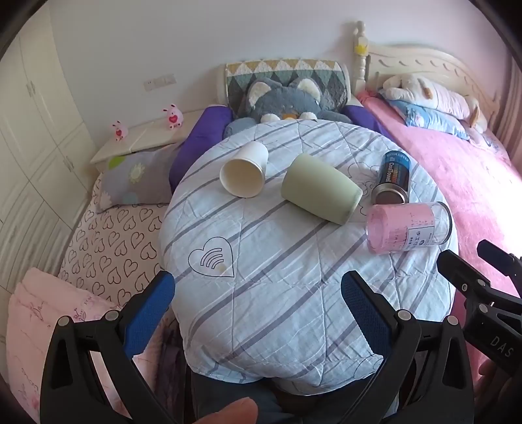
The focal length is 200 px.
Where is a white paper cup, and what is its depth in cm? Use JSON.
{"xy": [244, 169], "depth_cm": 31.1}
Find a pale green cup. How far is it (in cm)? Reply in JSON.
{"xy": [319, 189], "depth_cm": 25.9}
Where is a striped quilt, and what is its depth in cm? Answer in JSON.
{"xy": [277, 267], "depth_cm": 25.3}
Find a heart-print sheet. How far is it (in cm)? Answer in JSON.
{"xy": [114, 241], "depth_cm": 85.1}
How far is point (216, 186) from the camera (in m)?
0.36
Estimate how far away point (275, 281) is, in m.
0.24
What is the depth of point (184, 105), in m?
1.21
